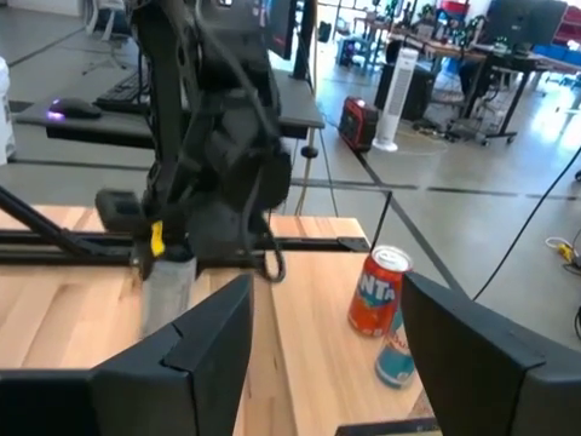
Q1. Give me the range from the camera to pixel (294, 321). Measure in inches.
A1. 22.1 inches from the camera.

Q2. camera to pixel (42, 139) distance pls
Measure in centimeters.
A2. 288.2 centimeters.

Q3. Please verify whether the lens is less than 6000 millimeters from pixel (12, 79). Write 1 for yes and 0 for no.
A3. 1

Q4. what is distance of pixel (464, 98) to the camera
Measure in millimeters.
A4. Looks like 4762 millimeters.

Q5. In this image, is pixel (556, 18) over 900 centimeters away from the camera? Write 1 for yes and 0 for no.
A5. 0

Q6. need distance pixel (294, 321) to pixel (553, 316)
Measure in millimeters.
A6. Close to 2079 millimeters.

